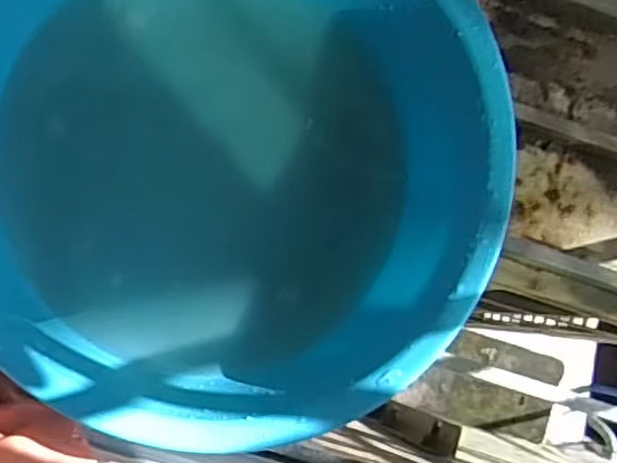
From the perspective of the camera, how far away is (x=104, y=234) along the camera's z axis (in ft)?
1.509

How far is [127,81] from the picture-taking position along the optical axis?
1.537 ft

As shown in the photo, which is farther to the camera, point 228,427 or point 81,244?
point 81,244

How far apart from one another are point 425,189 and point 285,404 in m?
0.162

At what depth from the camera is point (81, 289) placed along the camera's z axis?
44.4cm

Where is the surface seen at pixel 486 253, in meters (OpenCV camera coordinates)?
(0.098, 0.013, 0.425)

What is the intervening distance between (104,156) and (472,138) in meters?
0.228

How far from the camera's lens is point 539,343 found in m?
2.317

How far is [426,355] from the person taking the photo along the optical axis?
407 mm

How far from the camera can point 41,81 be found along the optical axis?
17.35 inches

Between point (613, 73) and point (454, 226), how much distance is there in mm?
249

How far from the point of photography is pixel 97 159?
461 millimetres

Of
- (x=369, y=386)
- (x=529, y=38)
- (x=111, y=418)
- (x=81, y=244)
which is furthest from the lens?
(x=529, y=38)

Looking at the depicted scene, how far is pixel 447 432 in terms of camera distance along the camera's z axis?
2.868ft

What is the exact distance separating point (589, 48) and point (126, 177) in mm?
373

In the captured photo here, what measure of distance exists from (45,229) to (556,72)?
405 millimetres

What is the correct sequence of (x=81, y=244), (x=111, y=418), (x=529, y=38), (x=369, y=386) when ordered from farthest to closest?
(x=529, y=38), (x=81, y=244), (x=369, y=386), (x=111, y=418)

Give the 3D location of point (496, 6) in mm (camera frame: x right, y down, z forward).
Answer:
(139, -169, 589)

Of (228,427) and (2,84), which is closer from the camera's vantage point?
(228,427)

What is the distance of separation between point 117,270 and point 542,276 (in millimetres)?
321

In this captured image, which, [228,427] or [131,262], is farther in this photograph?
[131,262]

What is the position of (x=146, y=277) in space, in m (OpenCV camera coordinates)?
(-0.107, 0.031, 0.468)

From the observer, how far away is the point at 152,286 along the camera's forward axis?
0.467 meters
